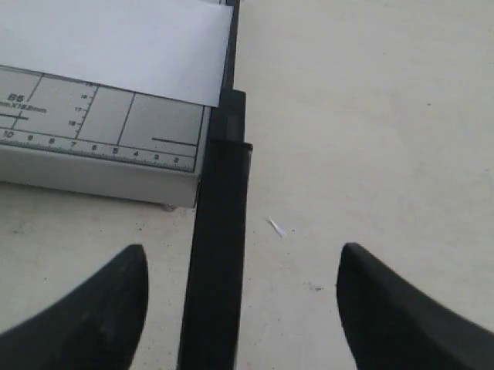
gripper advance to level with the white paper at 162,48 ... 16 centimeters
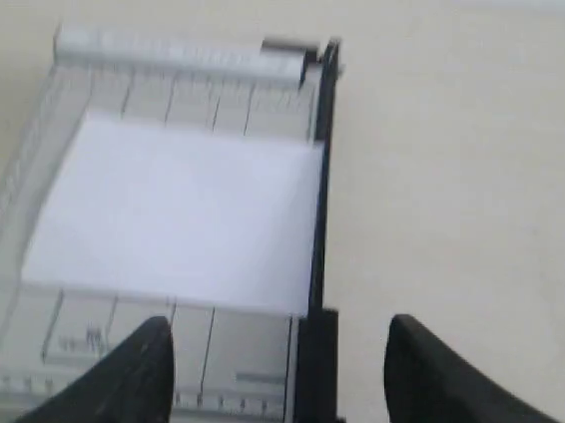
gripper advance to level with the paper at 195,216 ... 17 centimeters
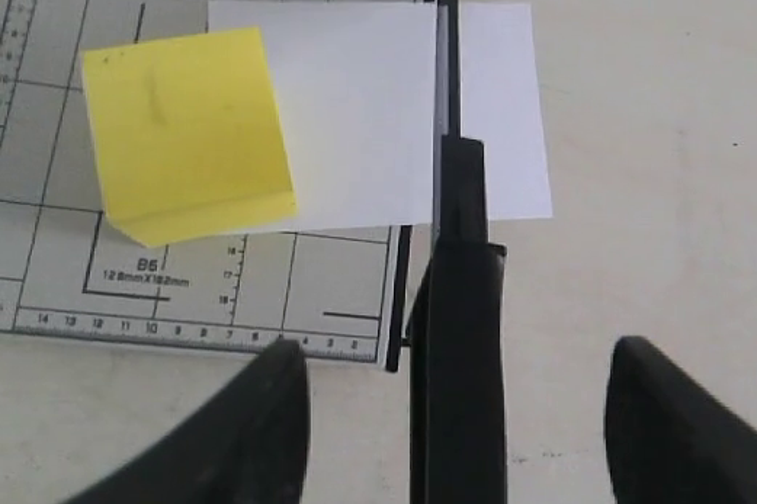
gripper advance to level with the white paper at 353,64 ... 23 centimeters
